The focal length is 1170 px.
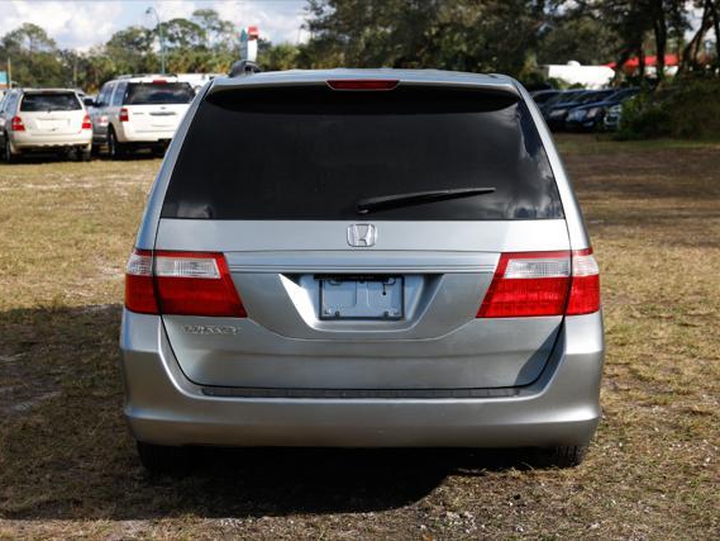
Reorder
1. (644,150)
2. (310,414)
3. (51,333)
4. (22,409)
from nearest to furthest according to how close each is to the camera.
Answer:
(310,414) < (22,409) < (51,333) < (644,150)

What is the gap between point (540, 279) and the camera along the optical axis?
418cm

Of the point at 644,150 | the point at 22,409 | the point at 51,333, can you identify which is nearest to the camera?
the point at 22,409

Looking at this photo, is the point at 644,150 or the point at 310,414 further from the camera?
the point at 644,150

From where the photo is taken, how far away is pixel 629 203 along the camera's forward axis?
17.1 m

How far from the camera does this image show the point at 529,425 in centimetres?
419

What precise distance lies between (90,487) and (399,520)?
4.32ft

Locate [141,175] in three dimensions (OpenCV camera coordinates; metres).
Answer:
(-4.28, -1.86, 22.89)

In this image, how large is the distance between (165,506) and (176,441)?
0.44 metres

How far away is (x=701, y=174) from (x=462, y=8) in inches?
1843

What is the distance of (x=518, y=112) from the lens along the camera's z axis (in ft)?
14.5

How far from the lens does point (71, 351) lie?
7458 millimetres

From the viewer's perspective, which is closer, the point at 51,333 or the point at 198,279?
the point at 198,279

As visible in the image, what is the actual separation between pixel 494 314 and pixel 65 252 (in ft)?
27.9

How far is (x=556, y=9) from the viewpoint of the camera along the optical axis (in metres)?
54.3

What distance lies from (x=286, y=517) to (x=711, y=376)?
3.22 meters

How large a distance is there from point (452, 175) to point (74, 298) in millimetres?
5761

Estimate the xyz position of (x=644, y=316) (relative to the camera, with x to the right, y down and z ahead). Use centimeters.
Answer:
(207, 33, 853)

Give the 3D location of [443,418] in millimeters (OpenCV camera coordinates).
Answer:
(294, 521, 4122)

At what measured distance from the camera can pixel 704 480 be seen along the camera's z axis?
16.2 ft

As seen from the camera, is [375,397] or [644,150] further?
[644,150]

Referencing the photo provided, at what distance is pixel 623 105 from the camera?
3465cm

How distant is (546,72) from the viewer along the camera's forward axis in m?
72.2
